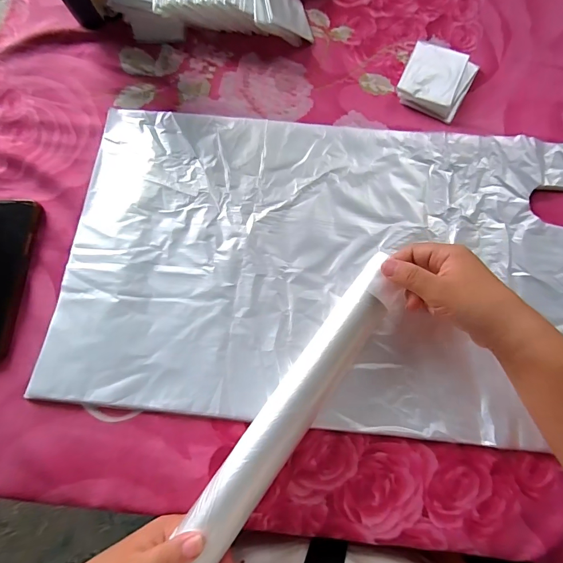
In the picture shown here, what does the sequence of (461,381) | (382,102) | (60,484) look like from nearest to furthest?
(461,381) < (60,484) < (382,102)

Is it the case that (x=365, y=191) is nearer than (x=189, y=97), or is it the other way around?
(x=365, y=191)

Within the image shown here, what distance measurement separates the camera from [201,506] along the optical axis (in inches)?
11.20

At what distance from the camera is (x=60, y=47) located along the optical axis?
1.468 feet

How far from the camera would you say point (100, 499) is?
13.20 inches

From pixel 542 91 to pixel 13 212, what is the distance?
0.595 meters

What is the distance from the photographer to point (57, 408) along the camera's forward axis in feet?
1.149

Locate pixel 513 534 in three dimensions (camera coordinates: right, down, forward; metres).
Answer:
(0.192, 0.207, 0.286)

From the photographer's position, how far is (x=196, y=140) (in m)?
0.391

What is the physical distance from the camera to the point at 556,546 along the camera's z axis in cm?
28.1

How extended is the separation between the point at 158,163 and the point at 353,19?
0.294 metres

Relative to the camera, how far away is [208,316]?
35.2 centimetres

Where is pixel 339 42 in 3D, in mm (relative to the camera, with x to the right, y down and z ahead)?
(71, -289, 407)

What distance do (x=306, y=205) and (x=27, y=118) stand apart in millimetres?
340

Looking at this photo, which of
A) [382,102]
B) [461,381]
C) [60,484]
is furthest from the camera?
[382,102]

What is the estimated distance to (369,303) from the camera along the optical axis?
11.84 inches

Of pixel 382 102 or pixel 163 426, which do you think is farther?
pixel 382 102

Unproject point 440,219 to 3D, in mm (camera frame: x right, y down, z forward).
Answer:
(163, -64, 344)

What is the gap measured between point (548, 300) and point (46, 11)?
680 millimetres

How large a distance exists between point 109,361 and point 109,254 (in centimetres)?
10.3

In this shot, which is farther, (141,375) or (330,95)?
(330,95)

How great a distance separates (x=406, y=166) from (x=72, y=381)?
0.384 meters

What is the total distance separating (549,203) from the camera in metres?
0.338
